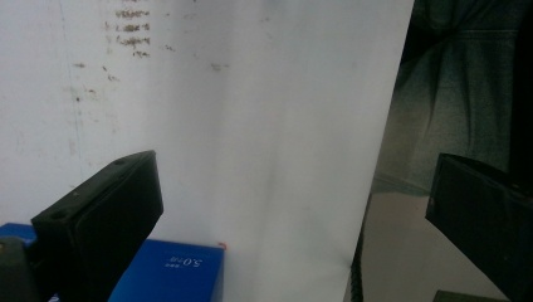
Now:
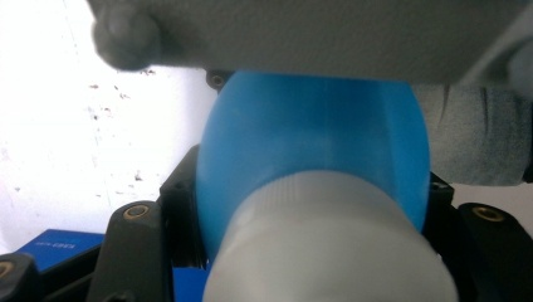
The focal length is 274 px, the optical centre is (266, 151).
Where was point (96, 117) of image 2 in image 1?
[78, 99]
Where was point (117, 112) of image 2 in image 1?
[102, 95]
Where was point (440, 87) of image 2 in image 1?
[427, 98]
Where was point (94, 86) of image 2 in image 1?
[80, 65]
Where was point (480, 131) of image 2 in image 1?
[464, 142]
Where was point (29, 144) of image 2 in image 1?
out of view
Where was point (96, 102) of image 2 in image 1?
[80, 83]
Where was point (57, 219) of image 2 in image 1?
[19, 212]
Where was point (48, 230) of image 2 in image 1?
[7, 225]
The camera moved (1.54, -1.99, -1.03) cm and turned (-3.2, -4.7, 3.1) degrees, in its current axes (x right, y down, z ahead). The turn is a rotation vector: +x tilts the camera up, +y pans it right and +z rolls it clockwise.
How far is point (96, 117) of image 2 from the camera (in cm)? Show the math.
Match in image 1: (78, 99)
Lens distortion: small
With the camera's turn undone = (78, 99) rotated by (3.2, 4.7, -3.1) degrees = (105, 95)
Shift in y = 95 - 117 = -22 px
Pixels from centre = 95 - 151 = -56 px
Depth = (focal length × move down - pixels from centre × move ahead) / shift = (274 × (-1.99) - (-56) × (-1.03)) / (-22) = (-545.26 - 57.68) / (-22) = -602.94 / (-22) = 27.4 cm
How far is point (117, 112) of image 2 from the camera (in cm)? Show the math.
Match in image 1: (102, 95)
Lens distortion: small
With the camera's turn undone = (102, 95) rotated by (3.2, 4.7, -3.1) degrees = (126, 90)
Shift in y = 90 - 112 = -22 px
Pixels from centre = 90 - 151 = -61 px
Depth = (focal length × move down - pixels from centre × move ahead) / shift = (274 × (-1.99) - (-61) × (-1.03)) / (-22) = (-545.26 - 62.83) / (-22) = -608.09 / (-22) = 27.6 cm
